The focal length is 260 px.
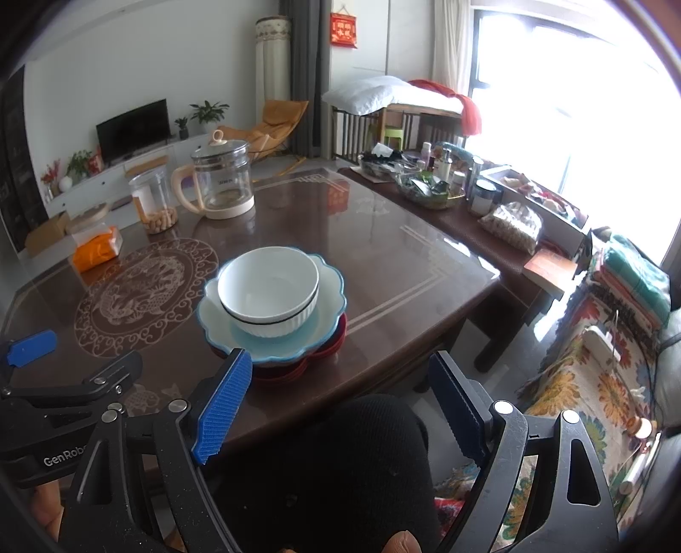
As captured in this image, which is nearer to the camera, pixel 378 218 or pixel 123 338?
pixel 123 338

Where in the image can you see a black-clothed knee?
(341, 460)

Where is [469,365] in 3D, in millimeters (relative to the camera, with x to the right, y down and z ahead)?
(505, 317, 873)

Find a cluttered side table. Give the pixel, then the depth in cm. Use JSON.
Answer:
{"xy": [460, 200], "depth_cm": 85.8}

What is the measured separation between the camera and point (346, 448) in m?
0.21

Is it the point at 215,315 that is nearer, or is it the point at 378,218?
the point at 215,315

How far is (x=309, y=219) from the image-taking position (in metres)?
0.62

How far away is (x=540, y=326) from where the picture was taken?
1043 mm

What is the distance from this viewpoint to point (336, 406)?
31.5 centimetres

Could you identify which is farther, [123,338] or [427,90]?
[427,90]

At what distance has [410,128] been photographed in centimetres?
273.1

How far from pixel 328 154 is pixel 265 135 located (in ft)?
3.03

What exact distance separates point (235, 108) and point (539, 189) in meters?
3.00

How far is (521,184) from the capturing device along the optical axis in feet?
2.61

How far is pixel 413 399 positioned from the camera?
0.82m

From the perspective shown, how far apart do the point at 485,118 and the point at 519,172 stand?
2217mm

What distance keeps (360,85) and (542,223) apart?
174.5cm

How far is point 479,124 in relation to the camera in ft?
6.83

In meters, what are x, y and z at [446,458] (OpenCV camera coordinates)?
(0.354, 0.570, 0.651)
